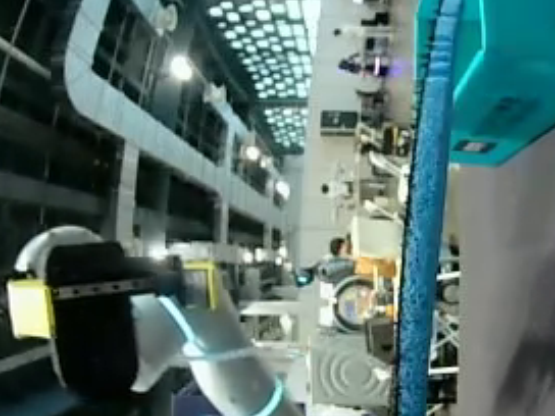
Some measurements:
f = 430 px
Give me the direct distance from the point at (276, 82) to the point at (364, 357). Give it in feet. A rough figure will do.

Approximately 20 feet.

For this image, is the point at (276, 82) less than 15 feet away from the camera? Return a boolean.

False

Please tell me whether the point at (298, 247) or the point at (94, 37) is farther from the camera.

The point at (298, 247).

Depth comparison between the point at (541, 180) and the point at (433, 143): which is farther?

The point at (541, 180).

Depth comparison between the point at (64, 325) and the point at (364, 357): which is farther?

The point at (364, 357).

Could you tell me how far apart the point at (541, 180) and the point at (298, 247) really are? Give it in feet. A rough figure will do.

Approximately 22 feet.

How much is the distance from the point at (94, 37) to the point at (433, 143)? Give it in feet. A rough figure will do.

Approximately 21 feet.

